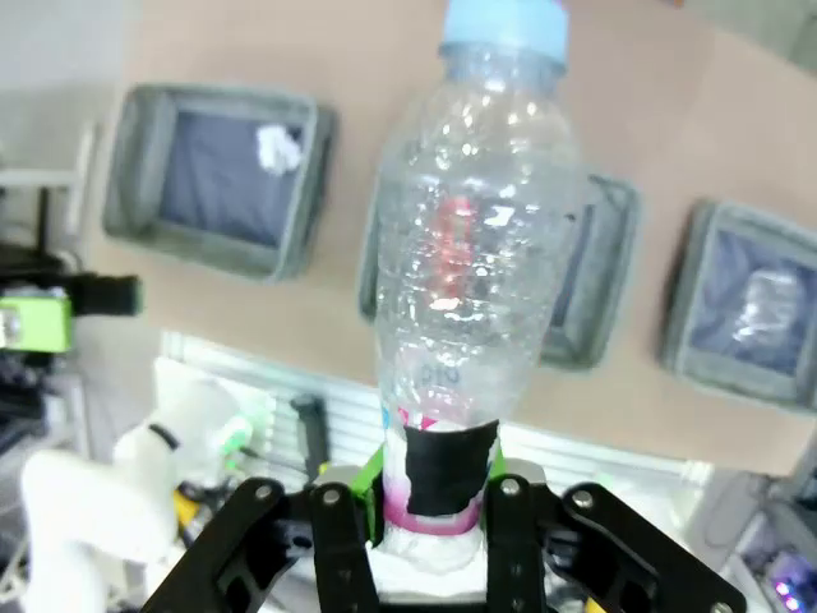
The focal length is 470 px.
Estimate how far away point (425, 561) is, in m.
0.115
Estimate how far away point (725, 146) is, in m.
0.475
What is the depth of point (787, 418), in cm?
53.4
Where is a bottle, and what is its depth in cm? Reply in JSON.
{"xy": [480, 178], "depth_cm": 8.3}
